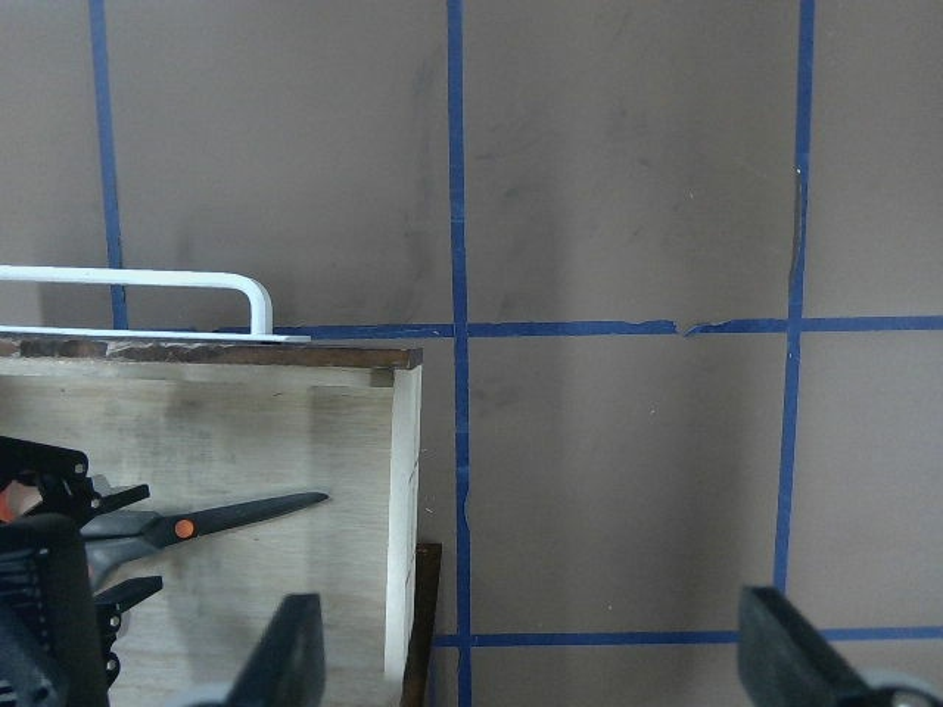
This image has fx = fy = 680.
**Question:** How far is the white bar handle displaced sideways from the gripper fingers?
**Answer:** 0.241 meters left

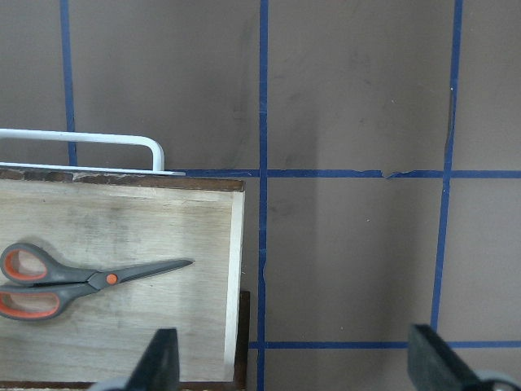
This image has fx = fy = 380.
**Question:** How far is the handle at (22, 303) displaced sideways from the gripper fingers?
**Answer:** 0.248 meters left

